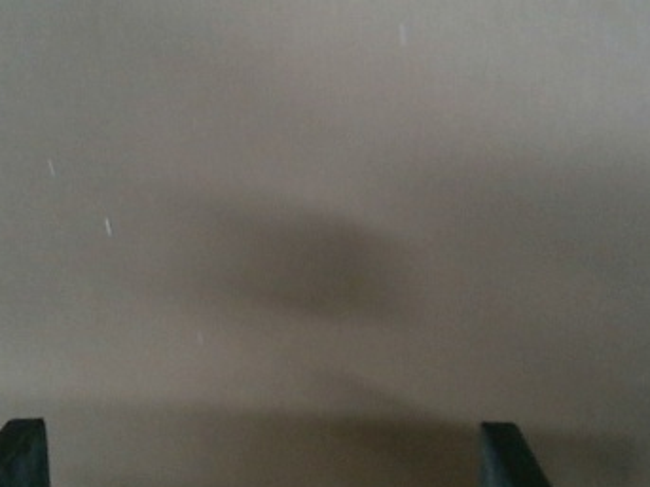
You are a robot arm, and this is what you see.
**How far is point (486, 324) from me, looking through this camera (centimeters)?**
It's about 23.7 cm away.

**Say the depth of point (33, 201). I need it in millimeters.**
231 mm from the camera.

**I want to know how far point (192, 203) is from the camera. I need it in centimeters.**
The depth is 22.8 cm.

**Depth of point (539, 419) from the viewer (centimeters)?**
24.8 cm.

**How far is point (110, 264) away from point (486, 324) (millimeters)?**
About 122 mm, straight-line.

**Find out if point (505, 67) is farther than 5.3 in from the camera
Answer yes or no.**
yes

